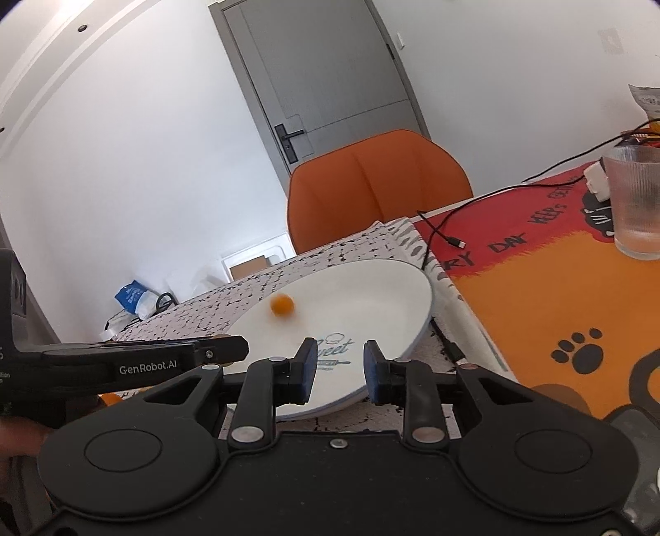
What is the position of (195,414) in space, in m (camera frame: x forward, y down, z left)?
(0.062, 0.034, 0.034)

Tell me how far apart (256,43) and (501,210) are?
167.6 cm

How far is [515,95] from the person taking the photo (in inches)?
26.95

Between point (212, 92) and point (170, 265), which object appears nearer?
point (212, 92)

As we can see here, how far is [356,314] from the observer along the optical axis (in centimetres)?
29.6

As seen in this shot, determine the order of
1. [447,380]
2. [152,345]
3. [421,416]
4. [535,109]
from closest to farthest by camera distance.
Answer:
[421,416] → [447,380] → [152,345] → [535,109]

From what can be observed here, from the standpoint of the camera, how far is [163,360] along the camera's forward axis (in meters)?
0.131

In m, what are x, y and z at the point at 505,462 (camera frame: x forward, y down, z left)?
(0.043, 0.036, -0.031)

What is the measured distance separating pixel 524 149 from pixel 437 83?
0.614 metres

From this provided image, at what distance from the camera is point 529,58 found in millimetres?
533

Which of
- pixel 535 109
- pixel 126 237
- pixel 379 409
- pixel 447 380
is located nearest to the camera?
pixel 447 380

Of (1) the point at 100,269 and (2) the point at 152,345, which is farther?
(1) the point at 100,269

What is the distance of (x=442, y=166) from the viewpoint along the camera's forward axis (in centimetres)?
72.3

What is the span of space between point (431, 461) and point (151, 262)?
2.188 m

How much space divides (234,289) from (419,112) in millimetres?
1507

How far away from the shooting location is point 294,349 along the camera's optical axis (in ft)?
0.960

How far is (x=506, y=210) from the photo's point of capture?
1.354 ft

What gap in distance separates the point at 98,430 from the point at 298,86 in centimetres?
178.0

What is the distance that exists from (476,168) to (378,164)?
2.174 ft

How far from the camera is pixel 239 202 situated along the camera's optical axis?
1.704 metres

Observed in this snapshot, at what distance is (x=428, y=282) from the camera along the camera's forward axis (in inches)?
9.38

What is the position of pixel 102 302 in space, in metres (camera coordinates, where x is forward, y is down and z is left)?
(1.886, 0.237, 1.860)

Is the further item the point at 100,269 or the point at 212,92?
the point at 100,269
